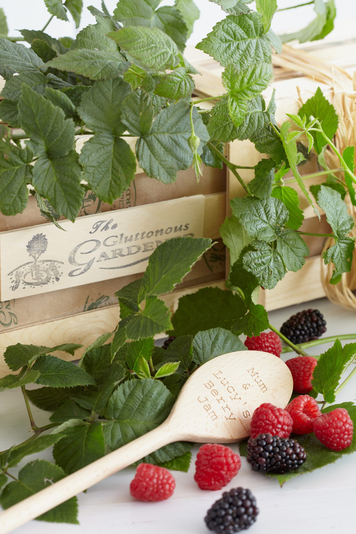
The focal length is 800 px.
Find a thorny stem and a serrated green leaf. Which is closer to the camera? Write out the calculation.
Thorny stem: pixel (229, 165), depth ≈ 48.6 cm
Serrated green leaf: pixel (92, 63), depth ≈ 40.5 cm
Compare the depths: 40.5 < 48.6
Closer to the camera: serrated green leaf
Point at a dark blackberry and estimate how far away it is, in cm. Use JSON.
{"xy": [275, 454], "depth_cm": 39.9}
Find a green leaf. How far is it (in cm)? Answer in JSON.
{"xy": [167, 139], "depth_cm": 40.7}
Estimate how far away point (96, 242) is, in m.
0.498
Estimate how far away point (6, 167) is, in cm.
38.9
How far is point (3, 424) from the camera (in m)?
0.461
